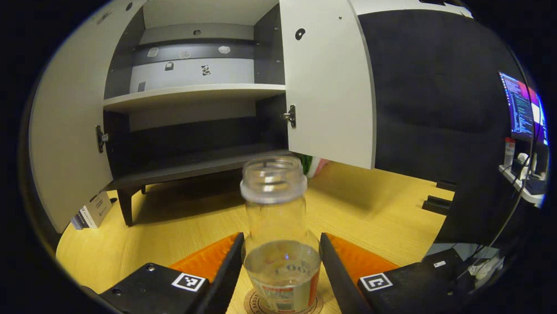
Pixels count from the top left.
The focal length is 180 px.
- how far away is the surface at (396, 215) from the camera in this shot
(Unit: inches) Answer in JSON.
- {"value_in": 11.8}
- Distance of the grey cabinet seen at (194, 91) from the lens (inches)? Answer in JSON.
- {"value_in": 12.5}
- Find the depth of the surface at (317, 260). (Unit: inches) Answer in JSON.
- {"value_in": 4.3}
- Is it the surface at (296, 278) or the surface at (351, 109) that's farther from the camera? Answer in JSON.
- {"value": "surface at (351, 109)"}
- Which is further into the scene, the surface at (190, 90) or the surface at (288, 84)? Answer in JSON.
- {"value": "surface at (288, 84)"}
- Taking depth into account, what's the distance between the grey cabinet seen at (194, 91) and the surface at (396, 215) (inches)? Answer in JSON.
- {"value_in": 20.3}
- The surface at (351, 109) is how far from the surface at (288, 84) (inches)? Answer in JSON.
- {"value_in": 8.1}
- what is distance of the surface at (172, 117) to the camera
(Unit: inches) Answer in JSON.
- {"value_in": 20.8}
